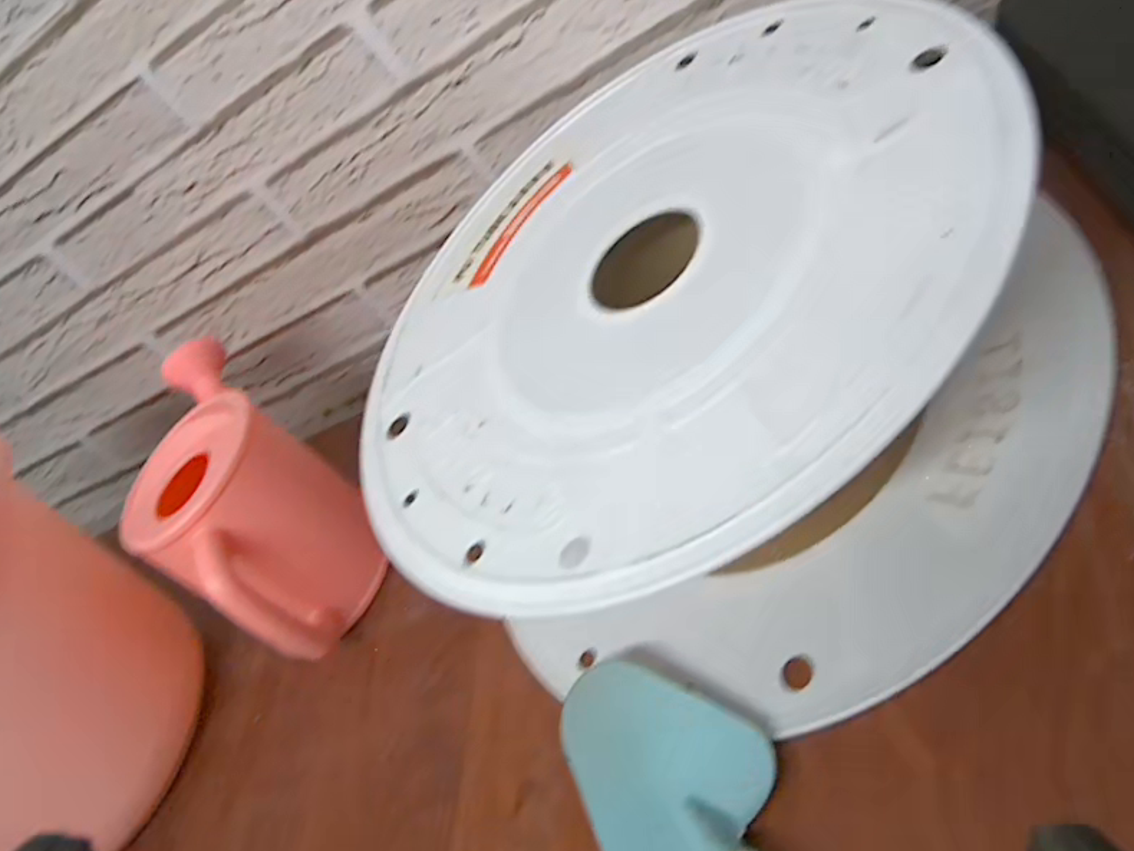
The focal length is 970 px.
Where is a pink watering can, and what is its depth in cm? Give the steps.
Pixel: (241, 517)
Edge pixels: (165, 438), (344, 630)
Span in pixels = √((344 - 165)² + (630 - 438)²) = 262 px
True span ≈ 13.9 cm
Distance = focal length · true span / span in pixels = 970 · 13.9 / 262 = 51.5 cm
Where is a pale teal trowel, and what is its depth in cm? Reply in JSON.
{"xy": [672, 762], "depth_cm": 36.2}
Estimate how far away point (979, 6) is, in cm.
48.7
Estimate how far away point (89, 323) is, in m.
0.651
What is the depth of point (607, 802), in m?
0.369
